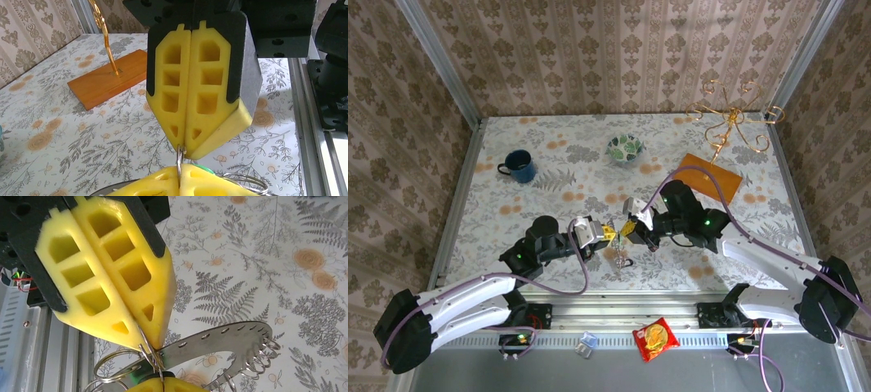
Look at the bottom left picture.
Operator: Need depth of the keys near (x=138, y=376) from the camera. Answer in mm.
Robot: 113
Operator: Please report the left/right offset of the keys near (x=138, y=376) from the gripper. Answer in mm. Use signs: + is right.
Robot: -12
